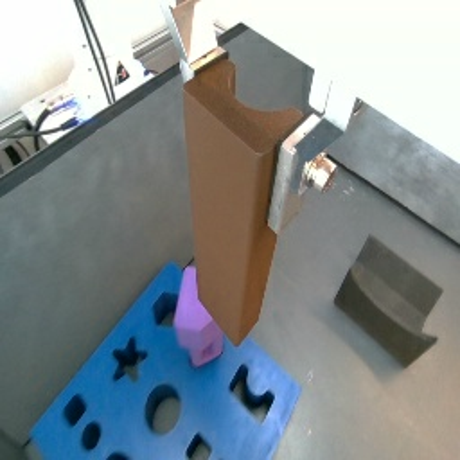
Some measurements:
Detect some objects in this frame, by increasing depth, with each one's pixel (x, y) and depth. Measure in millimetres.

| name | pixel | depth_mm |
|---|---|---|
| purple block | [196, 331] | 275 |
| blue shape sorting board | [239, 405] | 336 |
| dark gray curved block | [381, 291] | 454 |

